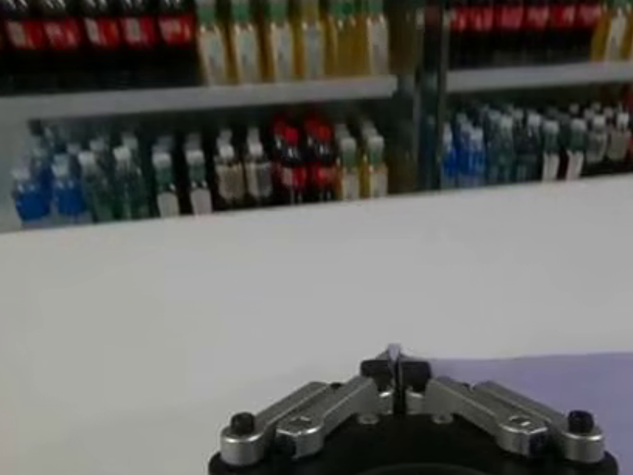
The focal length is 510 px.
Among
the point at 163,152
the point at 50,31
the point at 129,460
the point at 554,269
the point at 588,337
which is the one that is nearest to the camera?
the point at 129,460

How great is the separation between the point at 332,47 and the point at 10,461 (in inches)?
42.29

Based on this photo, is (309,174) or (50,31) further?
(309,174)

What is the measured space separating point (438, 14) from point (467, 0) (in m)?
0.167

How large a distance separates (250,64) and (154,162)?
30.9cm

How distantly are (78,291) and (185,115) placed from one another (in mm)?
1121

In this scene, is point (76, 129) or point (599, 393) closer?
point (599, 393)

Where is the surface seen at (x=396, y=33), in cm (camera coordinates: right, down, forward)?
(18.1, -45.6, 113.7)

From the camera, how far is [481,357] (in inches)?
10.52

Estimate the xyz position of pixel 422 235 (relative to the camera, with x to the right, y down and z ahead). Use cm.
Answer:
(8.0, -0.2, 37.9)

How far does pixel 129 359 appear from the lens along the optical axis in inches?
11.03

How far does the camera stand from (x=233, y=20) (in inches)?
43.14

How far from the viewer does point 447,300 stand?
31.1 centimetres

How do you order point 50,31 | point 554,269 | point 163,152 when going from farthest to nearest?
point 163,152 > point 50,31 > point 554,269

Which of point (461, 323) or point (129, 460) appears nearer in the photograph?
point (129, 460)

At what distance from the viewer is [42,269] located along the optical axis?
1.172 ft

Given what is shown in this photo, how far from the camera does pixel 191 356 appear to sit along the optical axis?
0.920 feet

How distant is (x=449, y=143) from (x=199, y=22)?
645 millimetres

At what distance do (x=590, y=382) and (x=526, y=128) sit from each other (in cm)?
117.5

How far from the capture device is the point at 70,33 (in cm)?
105.5

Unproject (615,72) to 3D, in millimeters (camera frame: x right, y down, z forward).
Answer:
(766, -424, 1245)

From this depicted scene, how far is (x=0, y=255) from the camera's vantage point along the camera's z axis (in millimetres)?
375

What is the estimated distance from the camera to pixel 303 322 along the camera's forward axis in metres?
0.300
